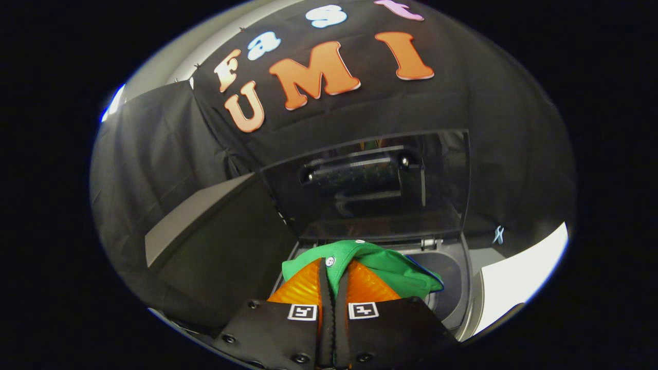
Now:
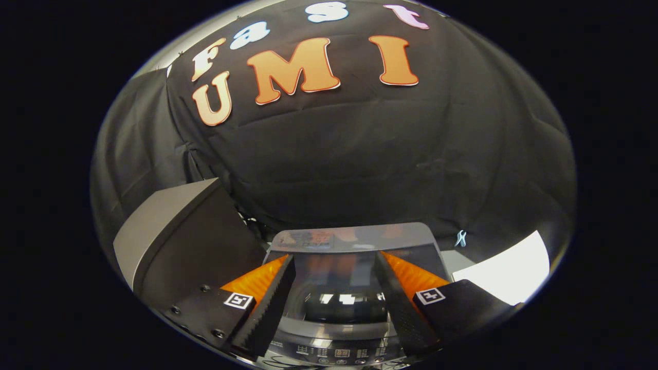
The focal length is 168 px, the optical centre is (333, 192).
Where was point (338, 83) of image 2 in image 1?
[358, 83]
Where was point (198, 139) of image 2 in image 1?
[236, 145]
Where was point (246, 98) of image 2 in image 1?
[276, 105]
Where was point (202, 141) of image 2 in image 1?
[240, 147]
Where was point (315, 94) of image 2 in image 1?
[339, 95]
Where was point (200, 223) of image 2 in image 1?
[234, 212]
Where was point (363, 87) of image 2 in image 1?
[383, 84]
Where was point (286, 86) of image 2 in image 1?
[311, 90]
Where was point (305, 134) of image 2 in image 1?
[336, 135]
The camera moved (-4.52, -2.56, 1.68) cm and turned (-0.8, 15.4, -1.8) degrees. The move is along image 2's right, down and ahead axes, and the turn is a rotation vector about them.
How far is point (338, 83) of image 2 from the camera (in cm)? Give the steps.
Same point in image 1: (358, 83)
Lens distortion: too large to triangulate
Depth by eye ≈ 51.6 cm
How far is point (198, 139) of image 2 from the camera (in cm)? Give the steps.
Same point in image 1: (236, 145)
Lens distortion: too large to triangulate
Depth by eye ≈ 79.6 cm
